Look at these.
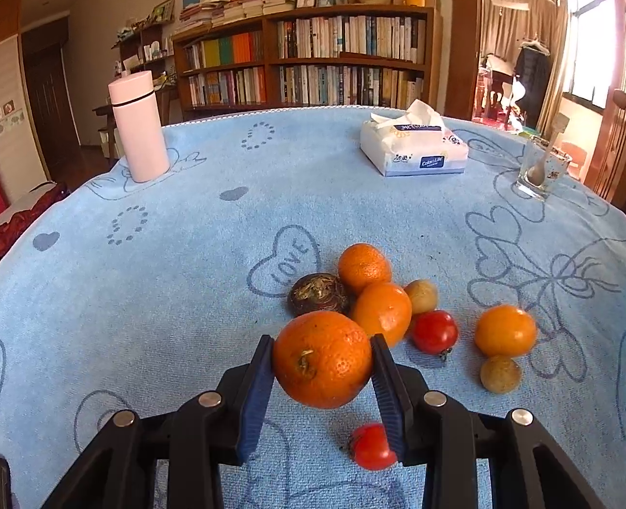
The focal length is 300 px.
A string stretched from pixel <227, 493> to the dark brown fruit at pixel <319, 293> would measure 5.2 inches.
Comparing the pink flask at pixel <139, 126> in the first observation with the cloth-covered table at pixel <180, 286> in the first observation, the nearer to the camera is the cloth-covered table.
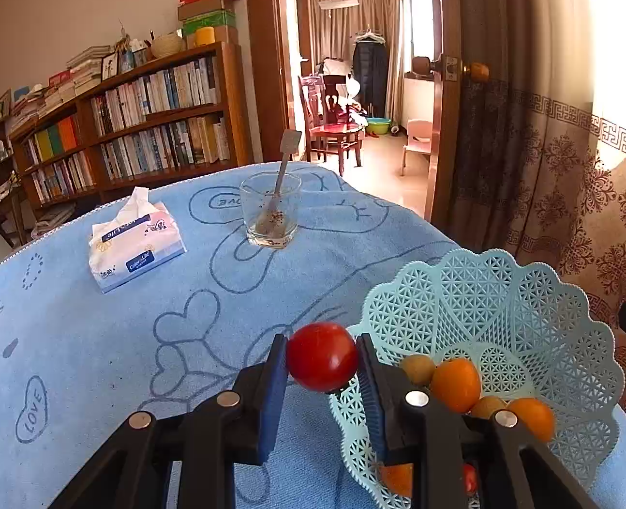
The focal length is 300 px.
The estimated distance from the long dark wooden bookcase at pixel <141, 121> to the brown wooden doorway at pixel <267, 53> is 25.3 inches.
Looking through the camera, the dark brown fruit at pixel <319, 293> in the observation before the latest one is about 7.4 inches away.
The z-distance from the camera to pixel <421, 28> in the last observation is 114.9 inches.
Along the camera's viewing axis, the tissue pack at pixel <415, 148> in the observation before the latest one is 12.8 inches out.
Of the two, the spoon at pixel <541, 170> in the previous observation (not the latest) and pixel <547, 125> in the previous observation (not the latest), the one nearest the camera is the spoon at pixel <541, 170> in the previous observation (not the latest).
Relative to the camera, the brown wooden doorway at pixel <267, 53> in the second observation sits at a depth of 42.7 inches.
